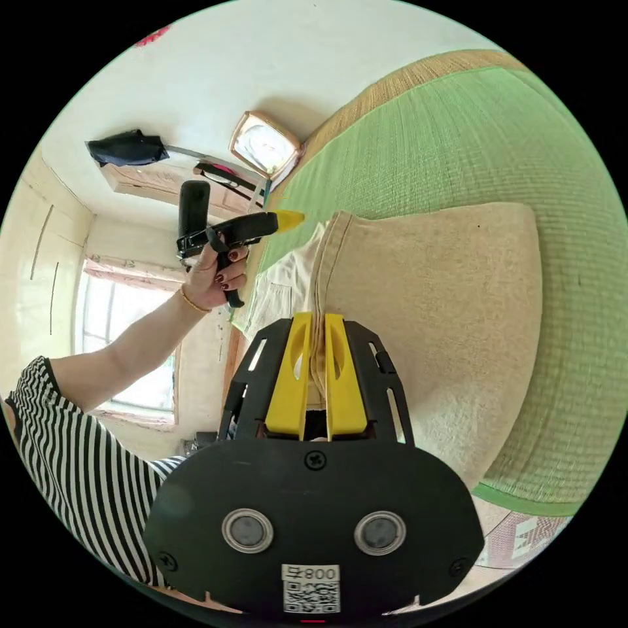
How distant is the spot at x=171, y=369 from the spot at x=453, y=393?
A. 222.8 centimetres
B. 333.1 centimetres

B.

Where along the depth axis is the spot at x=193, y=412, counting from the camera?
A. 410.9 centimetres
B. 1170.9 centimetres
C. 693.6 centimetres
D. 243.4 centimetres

D.

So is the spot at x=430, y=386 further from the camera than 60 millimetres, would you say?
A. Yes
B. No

A.

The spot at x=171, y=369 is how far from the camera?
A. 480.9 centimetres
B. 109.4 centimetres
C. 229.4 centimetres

C.

